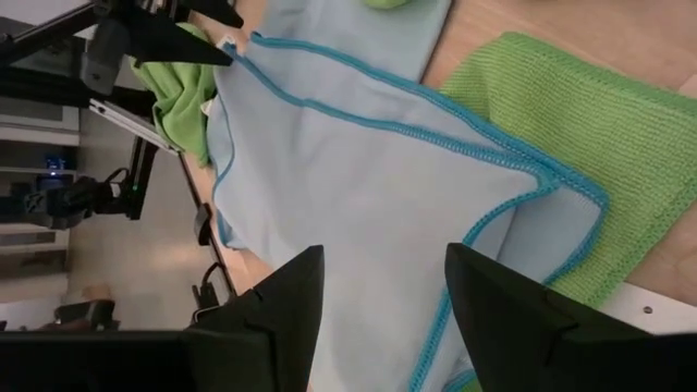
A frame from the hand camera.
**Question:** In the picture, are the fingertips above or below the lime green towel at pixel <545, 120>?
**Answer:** below

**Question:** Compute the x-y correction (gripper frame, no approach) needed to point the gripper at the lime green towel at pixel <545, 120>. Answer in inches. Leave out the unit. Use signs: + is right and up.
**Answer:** [3.0, 1.3]

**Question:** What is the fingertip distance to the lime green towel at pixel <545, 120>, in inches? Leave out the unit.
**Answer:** 4.2

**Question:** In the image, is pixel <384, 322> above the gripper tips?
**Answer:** no

